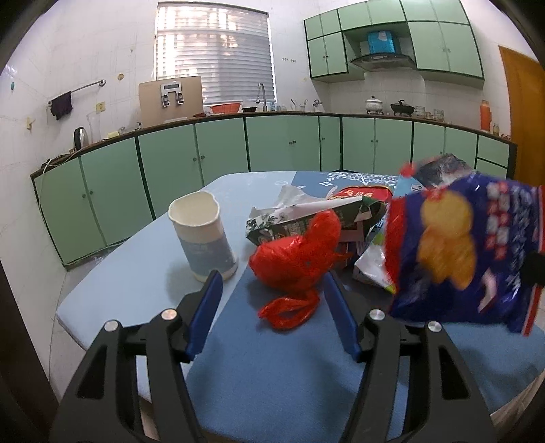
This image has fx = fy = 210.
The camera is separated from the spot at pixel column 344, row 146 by two hundred forty-four centimetres.
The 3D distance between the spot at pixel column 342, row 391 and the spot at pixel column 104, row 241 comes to one hundred sixty-seven centimetres.
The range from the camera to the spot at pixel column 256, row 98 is two hundred thirteen centimetres.
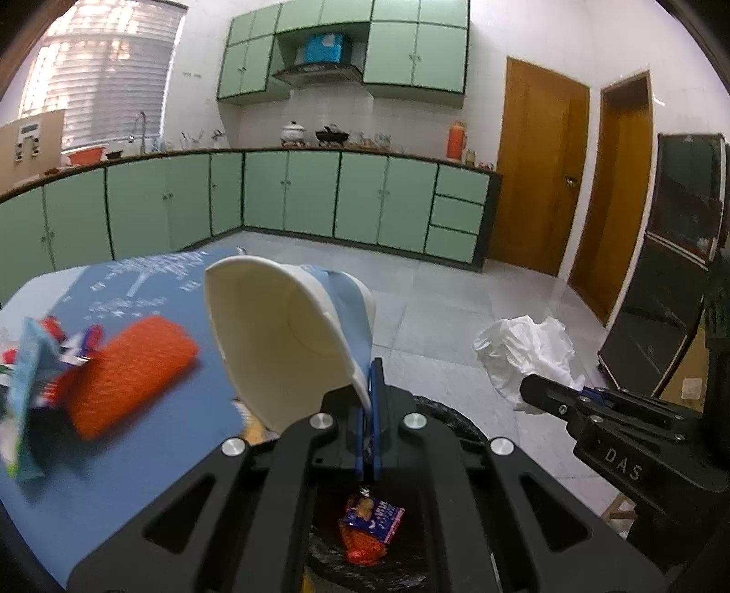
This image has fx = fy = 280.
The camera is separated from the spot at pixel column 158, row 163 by one hundred twenty-nine centimetres.
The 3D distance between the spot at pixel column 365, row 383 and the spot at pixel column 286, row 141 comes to two hundred sixty-five centimetres.
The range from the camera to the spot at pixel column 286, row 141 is two hundred eighteen centimetres.
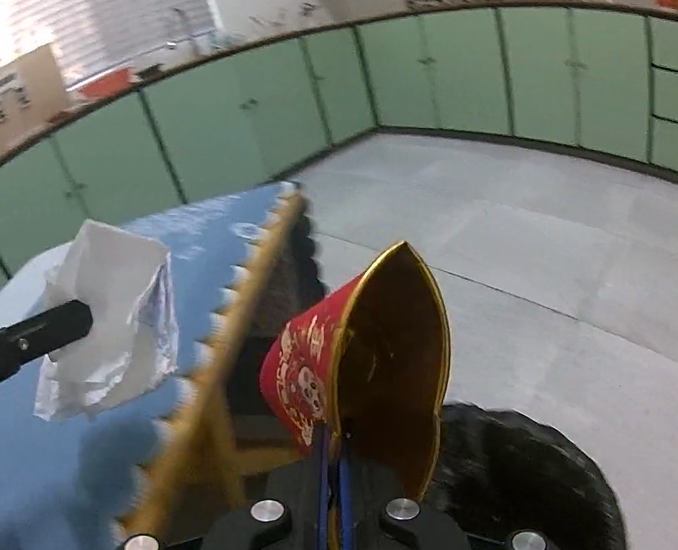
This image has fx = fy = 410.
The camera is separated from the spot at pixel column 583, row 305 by ninety-one centimetres.
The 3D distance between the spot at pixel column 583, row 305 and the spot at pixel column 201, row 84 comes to one hundred seventy-eight centimetres.
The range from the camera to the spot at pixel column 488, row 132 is two hundred two centimetres.
